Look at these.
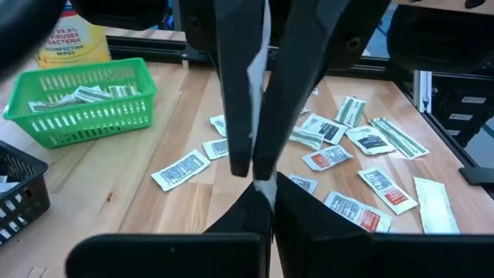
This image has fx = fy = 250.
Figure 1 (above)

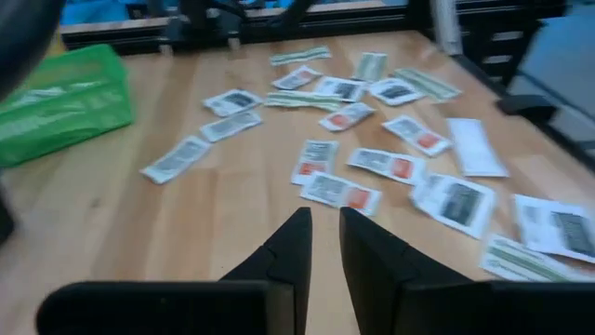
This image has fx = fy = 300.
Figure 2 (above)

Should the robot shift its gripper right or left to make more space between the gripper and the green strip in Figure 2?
left
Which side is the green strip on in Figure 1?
right
